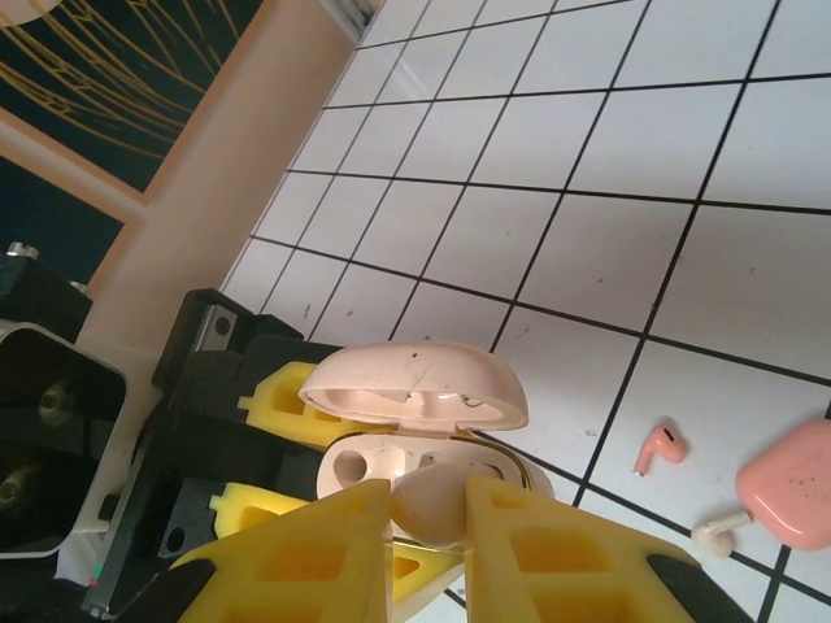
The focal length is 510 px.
If they were exactly equal in size, which would fill less of the frame: the pale earbud located at (721, 526) or the open lid?

The pale earbud

A list sorted from nearest to farthest from the camera puts the open lid before the pale earbud located at (721, 526). Is that order correct or wrong?

Correct

Would the horizontal pixel coordinate of the centre be larger than that of the pale earbud located at (721, 526)?

No

A gripper sweeps horizontally across the image from the right edge to the left edge. Which does it pass first, the open lid or the pink earbud located at (662, 445)?

The pink earbud

If you walked around to the far side and faced the camera, would the open lid be on your left or right relative to the pale earbud located at (721, 526)?

Right

